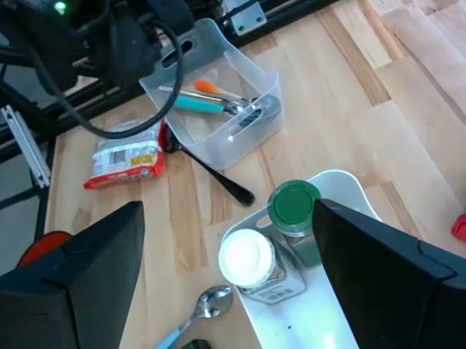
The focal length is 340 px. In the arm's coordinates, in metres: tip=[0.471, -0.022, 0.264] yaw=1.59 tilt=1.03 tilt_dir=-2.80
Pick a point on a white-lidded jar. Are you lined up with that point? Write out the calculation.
White-lidded jar: pixel (244, 256)
Going straight down, the gripper lands at: (349, 323)
Offset right in the picture ≈ -0.055 m
Offset up in the picture ≈ 0.039 m
Picture right, in the arm's axes = (cos(yaw), sin(yaw)) = (cos(1.59), sin(1.59)) = (-0.019, 1.000)
Picture up, in the arm's axes = (-sin(yaw), cos(yaw)) = (-1.000, -0.019)
Move = offset right × picture right + offset up × picture up = -0.055 × (-0.019, 1.000) + 0.039 × (-1.000, -0.019) = (-0.038, -0.056) m
New position = tip + move = (0.471, -0.022) + (-0.038, -0.056) = (0.433, -0.078) m
Length of the move = √((-0.038)² + (-0.056)²) = 0.068 m
Lined up (within 0.02 m)? 0.068 ≥ 0.02, so no
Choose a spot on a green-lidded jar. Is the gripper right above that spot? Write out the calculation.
Green-lidded jar: pixel (294, 205)
Going straight down, the gripper lands at: (349, 323)
Offset right in the picture ≈ -0.011 m
Offset up in the picture ≈ 0.073 m
Picture right, in the arm's axes = (cos(yaw), sin(yaw)) = (cos(1.59), sin(1.59)) = (-0.019, 1.000)
Picture up, in the arm's axes = (-sin(yaw), cos(yaw)) = (-1.000, -0.019)
Move = offset right × picture right + offset up × picture up = -0.011 × (-0.019, 1.000) + 0.073 × (-1.000, -0.019) = (-0.073, -0.012) m
New position = tip + move = (0.471, -0.022) + (-0.073, -0.012) = (0.398, -0.034) m
Length of the move = √((-0.073)² + (-0.012)²) = 0.074 m
Lined up (within 0.02 m)? 0.074 ≥ 0.02, so no
